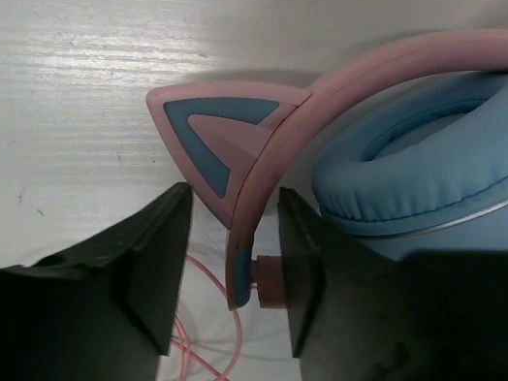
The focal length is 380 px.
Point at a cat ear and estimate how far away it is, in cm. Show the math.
Position in the image: (216, 126)
Edges: (154, 89), (259, 153)
Apparent size = sqrt((259 - 154)**2 + (153 - 89)**2) = 123 px
Real size ~ 3.7 cm
Depth = focal length * real size / apparent size = 380 * 3.7 / 123 = 11.4 cm
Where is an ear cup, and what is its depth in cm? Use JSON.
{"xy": [456, 147], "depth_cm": 9.7}
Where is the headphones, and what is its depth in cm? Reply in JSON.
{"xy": [449, 167], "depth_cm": 9.6}
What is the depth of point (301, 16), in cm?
15.9
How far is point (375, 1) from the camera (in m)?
0.159
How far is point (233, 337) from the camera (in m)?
0.200
